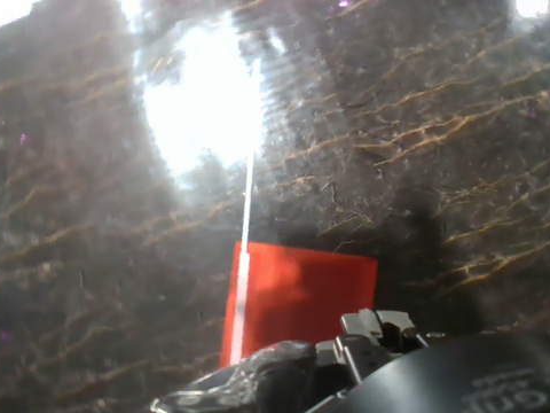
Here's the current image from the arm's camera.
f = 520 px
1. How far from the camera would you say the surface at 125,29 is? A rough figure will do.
The depth is 19 inches.
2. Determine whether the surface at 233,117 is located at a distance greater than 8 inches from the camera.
yes
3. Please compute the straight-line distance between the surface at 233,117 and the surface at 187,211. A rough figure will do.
Close to 4 inches.
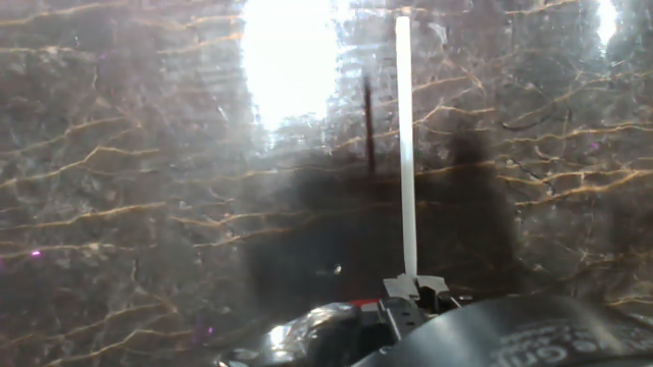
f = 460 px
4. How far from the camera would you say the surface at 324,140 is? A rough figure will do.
The depth is 14 inches.
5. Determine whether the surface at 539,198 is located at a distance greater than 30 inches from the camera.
no
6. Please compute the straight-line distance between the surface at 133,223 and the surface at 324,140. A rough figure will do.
Close to 6 inches.
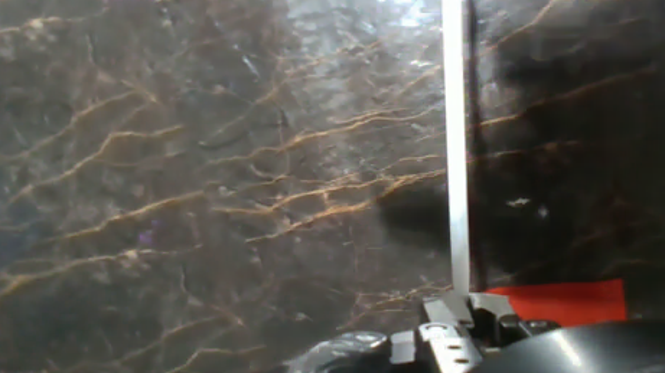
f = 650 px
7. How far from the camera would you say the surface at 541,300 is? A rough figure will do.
The depth is 15 inches.
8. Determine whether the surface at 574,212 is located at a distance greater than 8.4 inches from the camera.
yes
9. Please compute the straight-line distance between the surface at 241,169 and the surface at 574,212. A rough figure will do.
Close to 7 inches.
